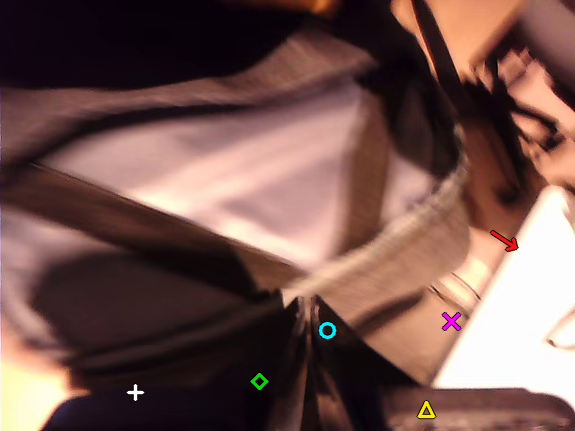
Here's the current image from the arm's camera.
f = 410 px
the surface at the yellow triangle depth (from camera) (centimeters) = 5.4
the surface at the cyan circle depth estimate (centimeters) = 10.5
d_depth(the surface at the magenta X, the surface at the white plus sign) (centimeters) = 27.3
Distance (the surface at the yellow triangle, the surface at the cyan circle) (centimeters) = 5.2
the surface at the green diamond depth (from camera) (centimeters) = 8.1
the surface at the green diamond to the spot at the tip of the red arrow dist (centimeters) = 36.5
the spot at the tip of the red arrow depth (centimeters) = 37.7
